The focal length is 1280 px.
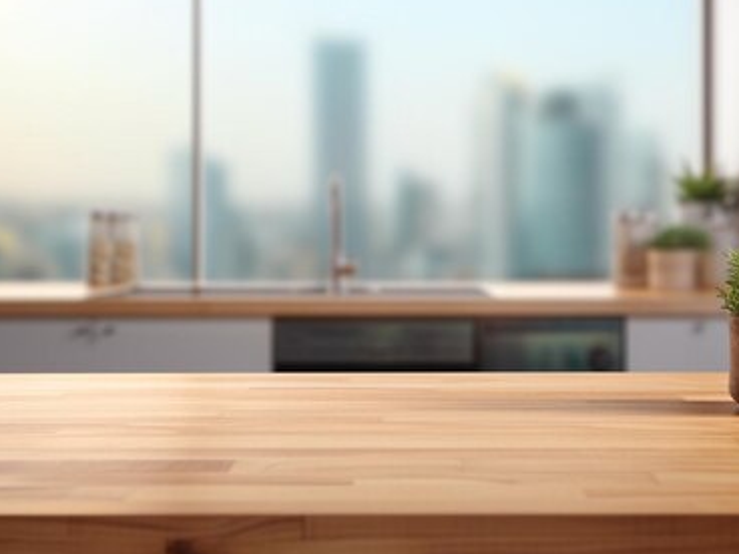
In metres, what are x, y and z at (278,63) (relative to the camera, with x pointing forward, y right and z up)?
(4.13, -0.29, 0.68)

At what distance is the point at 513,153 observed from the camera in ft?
13.7

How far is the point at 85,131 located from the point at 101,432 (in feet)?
9.61

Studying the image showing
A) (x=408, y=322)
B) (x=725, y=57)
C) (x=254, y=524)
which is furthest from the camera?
(x=725, y=57)

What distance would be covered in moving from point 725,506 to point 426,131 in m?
3.24

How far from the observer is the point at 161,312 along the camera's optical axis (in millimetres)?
3351

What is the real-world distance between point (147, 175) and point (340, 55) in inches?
28.6

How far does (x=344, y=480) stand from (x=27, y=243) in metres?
3.30

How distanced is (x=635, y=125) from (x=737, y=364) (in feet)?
9.39

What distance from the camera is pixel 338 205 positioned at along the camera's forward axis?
13.1 feet

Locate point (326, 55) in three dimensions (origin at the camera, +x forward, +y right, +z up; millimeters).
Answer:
(4124, -138, 710)

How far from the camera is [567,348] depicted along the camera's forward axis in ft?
11.1

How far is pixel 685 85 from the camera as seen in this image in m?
4.17

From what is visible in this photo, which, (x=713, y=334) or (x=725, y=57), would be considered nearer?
(x=713, y=334)

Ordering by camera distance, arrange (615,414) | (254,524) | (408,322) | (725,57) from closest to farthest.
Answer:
(254,524) < (615,414) < (408,322) < (725,57)

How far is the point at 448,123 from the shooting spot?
4125 mm

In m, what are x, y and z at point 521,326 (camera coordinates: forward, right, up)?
(3.38, 0.40, -0.13)

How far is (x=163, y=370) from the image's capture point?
10.9 feet

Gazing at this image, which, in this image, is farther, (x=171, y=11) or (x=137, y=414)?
(x=171, y=11)

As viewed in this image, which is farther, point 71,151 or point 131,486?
point 71,151

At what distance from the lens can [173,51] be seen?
4126 millimetres

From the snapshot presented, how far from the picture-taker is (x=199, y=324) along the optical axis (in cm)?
336

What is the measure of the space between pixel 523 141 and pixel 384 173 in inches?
18.2
